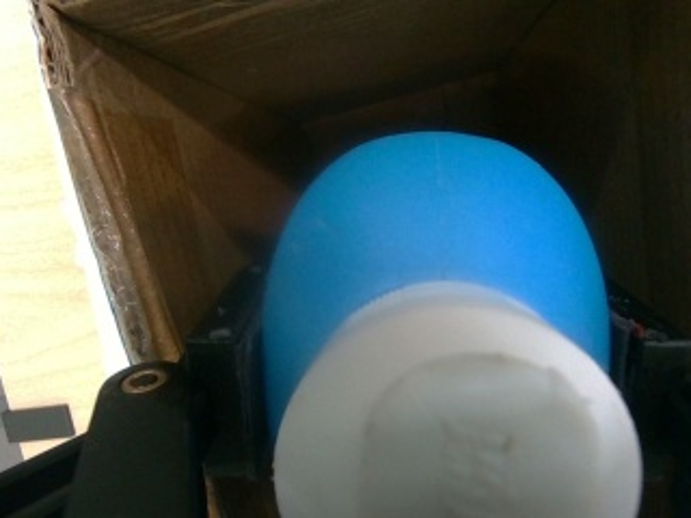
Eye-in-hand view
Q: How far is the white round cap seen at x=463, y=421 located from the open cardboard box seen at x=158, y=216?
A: roughly 64 mm
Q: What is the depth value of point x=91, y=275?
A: roughly 277 mm
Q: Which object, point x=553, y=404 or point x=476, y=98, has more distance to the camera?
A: point x=476, y=98
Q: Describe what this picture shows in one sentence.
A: A black gripper holds a blue container with a round white cap over an open cardboard box.
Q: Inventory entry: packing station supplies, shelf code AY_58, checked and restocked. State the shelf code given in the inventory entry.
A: The shelf code is AY_58.
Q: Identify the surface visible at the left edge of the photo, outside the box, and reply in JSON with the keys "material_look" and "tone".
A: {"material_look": "wood grain", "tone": "light"}
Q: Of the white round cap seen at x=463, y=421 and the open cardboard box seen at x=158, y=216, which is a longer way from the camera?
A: the open cardboard box
